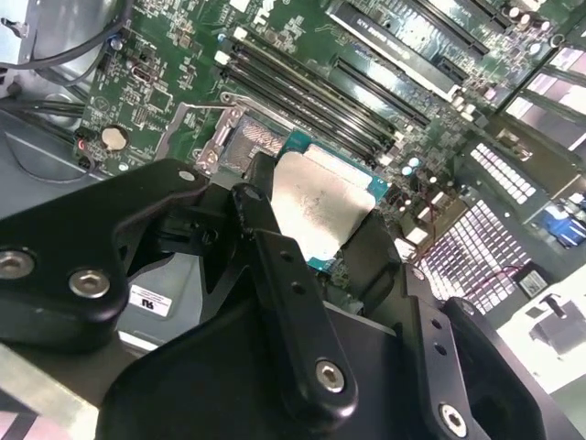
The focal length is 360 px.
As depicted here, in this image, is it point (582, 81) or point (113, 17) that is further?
point (113, 17)

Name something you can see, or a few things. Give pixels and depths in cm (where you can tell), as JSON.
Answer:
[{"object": "cpu", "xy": [322, 207], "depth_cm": 14.6}, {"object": "socket", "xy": [252, 147]}]

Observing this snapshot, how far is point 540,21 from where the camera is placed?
0.251 m

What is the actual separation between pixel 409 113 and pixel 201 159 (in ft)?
0.579

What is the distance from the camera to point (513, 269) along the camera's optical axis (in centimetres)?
22.7

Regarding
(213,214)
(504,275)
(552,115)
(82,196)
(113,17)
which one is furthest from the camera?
(552,115)

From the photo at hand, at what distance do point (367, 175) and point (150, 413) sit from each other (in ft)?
0.368

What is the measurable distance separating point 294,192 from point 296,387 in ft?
0.303

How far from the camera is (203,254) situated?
10.7 cm

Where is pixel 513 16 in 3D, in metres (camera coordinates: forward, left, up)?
(0.252, -0.156, 0.141)

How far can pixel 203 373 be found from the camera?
0.198 ft

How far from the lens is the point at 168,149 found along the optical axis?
313 millimetres

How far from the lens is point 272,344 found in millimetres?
69

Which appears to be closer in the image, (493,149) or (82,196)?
(82,196)

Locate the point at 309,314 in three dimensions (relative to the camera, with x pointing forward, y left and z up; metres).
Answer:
(0.072, -0.003, -0.019)

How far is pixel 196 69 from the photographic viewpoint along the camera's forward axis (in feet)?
0.912

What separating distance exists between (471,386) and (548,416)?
19mm

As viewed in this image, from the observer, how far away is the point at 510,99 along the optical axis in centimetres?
28.3
